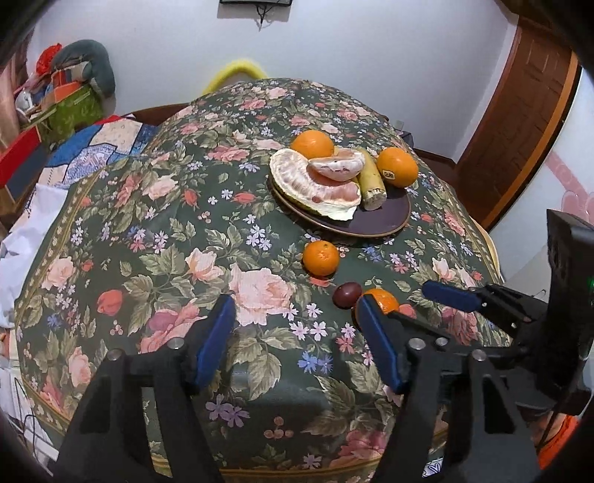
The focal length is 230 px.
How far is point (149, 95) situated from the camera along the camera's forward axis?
3.365 feet

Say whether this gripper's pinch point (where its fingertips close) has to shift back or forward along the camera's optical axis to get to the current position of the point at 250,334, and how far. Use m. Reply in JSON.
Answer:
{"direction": "forward", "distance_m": 0.024}

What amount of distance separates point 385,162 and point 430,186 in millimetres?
171

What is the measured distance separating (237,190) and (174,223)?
0.291 ft

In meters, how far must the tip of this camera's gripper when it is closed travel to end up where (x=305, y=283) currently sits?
0.070

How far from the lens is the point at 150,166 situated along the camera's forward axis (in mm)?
251

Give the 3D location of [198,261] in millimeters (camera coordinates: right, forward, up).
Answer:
(-86, 186, -19)

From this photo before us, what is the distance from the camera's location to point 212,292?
16.9 centimetres

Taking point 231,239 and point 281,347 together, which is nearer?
point 281,347

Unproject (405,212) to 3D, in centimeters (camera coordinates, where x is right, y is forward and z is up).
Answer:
(14.2, 27.6, 3.6)

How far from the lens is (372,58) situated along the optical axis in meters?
1.116

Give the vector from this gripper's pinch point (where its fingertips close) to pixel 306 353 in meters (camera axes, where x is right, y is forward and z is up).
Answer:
(0.006, 0.022, -0.048)

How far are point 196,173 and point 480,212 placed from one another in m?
2.261

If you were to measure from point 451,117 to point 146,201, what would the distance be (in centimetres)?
233.1

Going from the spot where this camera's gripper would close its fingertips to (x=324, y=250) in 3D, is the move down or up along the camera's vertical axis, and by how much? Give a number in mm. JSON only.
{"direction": "up", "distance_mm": 25}

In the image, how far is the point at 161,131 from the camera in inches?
18.42

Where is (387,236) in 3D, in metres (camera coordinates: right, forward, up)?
(0.108, 0.259, 0.004)

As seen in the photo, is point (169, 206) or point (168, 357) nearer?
point (168, 357)

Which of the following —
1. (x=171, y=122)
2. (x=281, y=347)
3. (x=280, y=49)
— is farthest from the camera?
(x=280, y=49)

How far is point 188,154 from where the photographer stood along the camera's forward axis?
28.6 centimetres

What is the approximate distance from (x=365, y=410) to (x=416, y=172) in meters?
0.294

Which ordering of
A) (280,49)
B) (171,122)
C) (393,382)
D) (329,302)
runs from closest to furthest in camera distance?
1. (393,382)
2. (329,302)
3. (171,122)
4. (280,49)

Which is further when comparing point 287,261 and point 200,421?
point 287,261

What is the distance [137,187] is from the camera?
22.6cm

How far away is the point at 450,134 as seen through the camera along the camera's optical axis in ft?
5.542

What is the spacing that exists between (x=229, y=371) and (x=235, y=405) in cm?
2.4

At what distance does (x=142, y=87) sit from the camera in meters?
0.960
